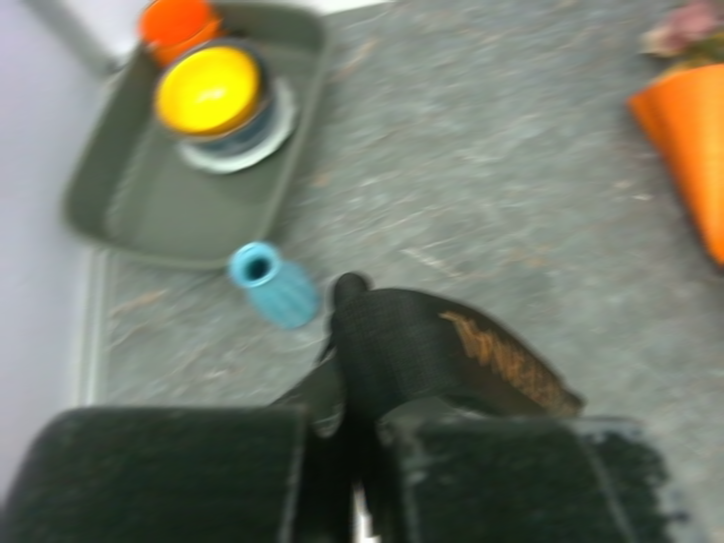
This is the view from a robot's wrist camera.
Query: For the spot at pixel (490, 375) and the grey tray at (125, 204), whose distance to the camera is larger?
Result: The grey tray at (125, 204).
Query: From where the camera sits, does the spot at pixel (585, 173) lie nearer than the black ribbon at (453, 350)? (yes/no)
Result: No.
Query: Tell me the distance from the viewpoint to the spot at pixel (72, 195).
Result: About 49.3 centimeters.
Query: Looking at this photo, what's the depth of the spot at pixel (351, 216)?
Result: About 50.1 centimeters.
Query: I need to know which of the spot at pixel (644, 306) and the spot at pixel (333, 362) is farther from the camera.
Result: The spot at pixel (644, 306).
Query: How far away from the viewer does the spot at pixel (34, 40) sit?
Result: About 55.4 centimeters.
